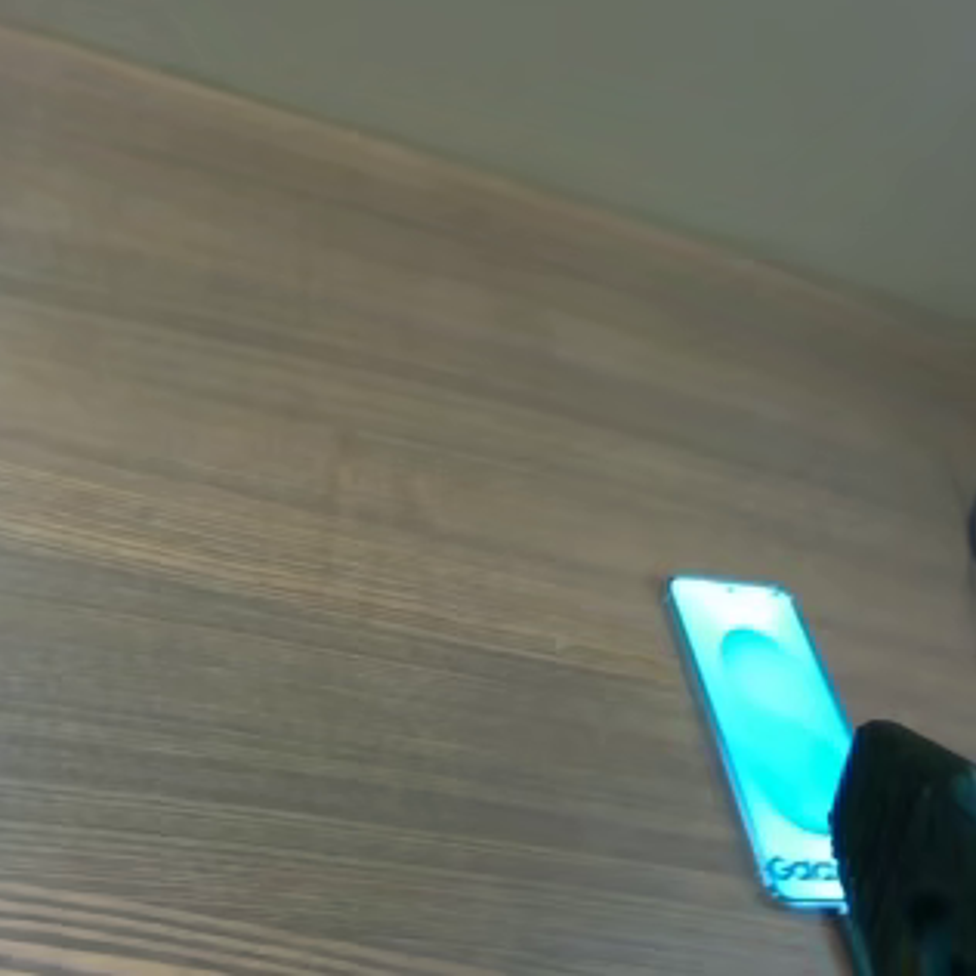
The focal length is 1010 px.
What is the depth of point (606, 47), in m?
0.64
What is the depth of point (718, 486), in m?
0.54
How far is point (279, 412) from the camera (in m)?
0.47
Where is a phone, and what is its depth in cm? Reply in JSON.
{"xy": [767, 687], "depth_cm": 43.6}
